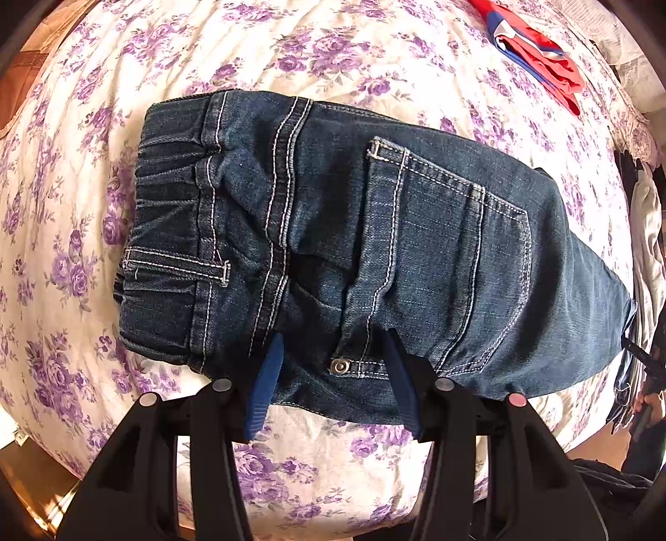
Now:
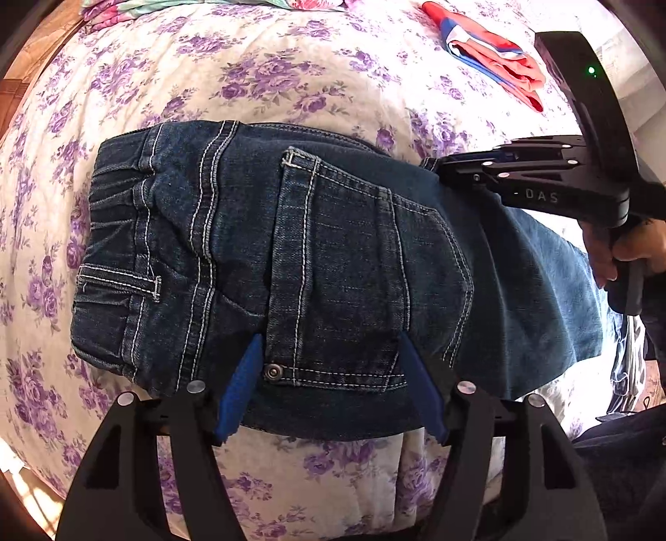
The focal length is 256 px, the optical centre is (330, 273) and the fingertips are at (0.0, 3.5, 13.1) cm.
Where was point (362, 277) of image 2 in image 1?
[435, 280]
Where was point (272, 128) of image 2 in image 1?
[342, 111]
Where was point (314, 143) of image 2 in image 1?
[397, 133]
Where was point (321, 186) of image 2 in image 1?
[410, 181]
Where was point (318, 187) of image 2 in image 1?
[406, 182]
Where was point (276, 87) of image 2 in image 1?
[337, 65]
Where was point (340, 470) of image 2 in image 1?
[382, 453]
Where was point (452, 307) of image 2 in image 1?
[504, 317]
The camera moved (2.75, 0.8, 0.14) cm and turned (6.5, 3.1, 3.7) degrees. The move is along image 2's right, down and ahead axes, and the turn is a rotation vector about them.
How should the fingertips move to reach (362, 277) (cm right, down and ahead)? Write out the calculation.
Match in image 1: (435, 280)
Lens distortion: too large to triangulate
Depth by eye: about 11.5 cm
Right of the camera = (x - centre x) * depth / focal length = (362 - 330) * 11.5 / 256 = 1.4 cm
Down from the camera = (y - centre y) * depth / focal length = (277 - 273) * 11.5 / 256 = 0.2 cm
From the fingertips = (right, down, depth) - fingertips = (1.4, 0.2, 11.5) - (0.0, 3.5, 13.1) = (1.4, -3.3, -1.6) cm
Between the fingers? no
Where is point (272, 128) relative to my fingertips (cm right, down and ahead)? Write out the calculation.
Match in image 1: (342, 111)
Lens distortion: too large to triangulate
Depth by eye: about 12.4 cm
Right of the camera: about -3.3 cm
Down from the camera: about -8.1 cm
From the fingertips = (right, down, depth) - fingertips = (-3.3, -8.1, 12.4) - (0.0, 3.5, 13.1) = (-3.3, -11.6, -0.7) cm
Between the fingers? no
